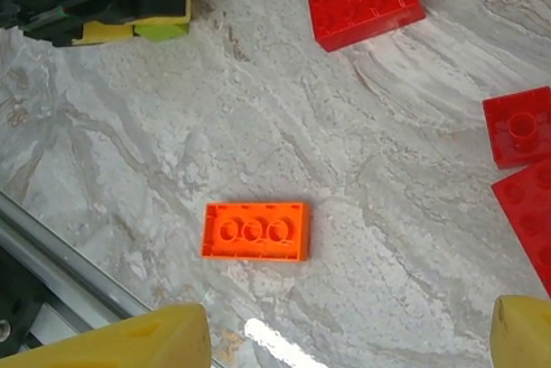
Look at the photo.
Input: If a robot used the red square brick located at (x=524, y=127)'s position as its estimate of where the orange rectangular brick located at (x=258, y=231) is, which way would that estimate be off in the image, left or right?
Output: right
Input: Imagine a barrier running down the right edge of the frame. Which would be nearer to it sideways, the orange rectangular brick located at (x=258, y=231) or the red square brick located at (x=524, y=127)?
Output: the red square brick
